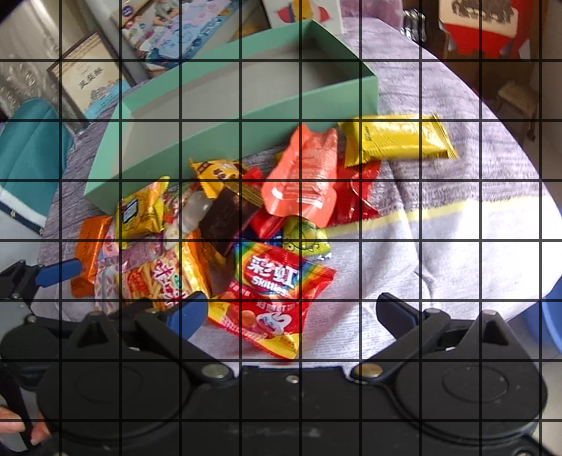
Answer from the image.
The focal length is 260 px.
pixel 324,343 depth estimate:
17 centimeters
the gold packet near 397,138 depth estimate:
23 centimeters
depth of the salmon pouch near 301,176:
21 centimeters
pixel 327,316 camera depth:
19 centimeters
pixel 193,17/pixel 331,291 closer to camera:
pixel 331,291
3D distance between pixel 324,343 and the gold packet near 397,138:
19 centimeters
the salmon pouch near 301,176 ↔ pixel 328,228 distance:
5 centimeters
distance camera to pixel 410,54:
34 centimeters
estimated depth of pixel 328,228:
22 centimeters
